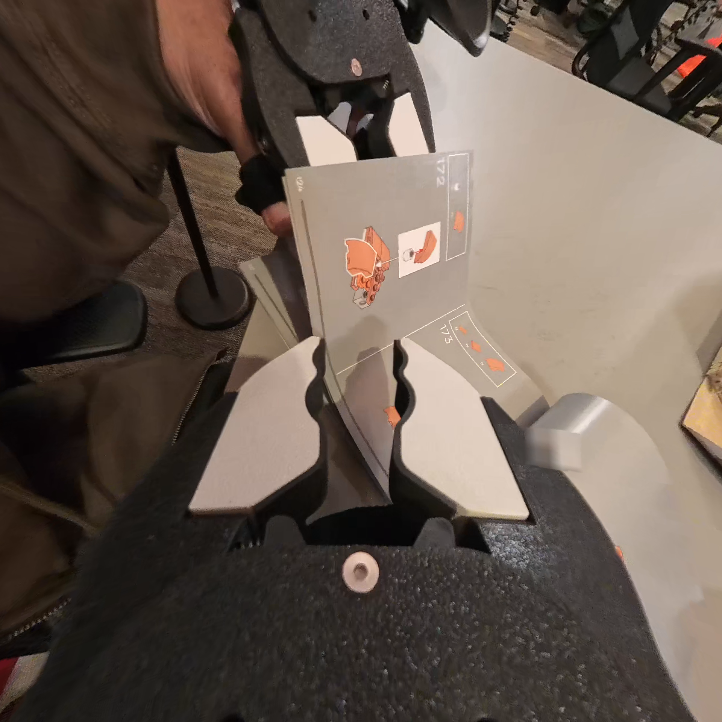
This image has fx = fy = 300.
Input: The surface at (375, 10) vs the surface at (677, 699), which is nearer the lens?
Output: The surface at (677, 699).
Input: Taking 200 cm as the threshold, is the surface at (557, 55) beyond it from the camera?
Output: Yes.
Input: the depth at the surface at (691, 481)?
Output: 22.0 cm.
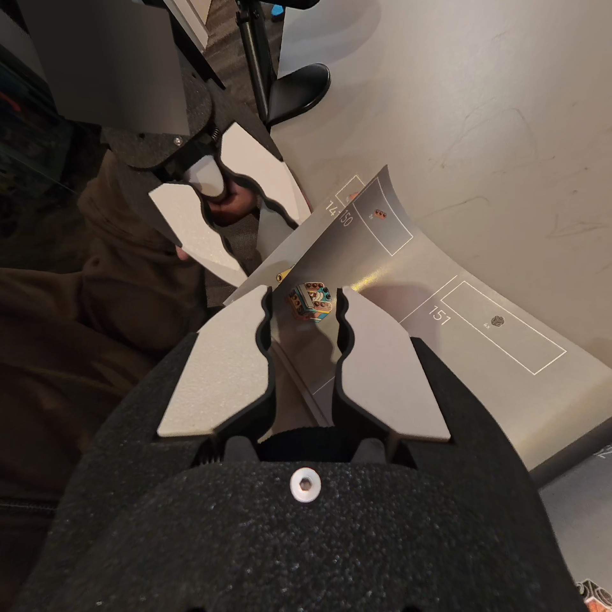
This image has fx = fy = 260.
Input: The surface at (459, 437) vs the surface at (246, 280), which is nearer the lens?
Output: The surface at (459, 437).
Input: Taking 90 cm as the threshold, is the surface at (68, 257) beyond it from the camera?
Output: Yes.
Input: the depth at the surface at (550, 137)?
Output: 15.6 cm.
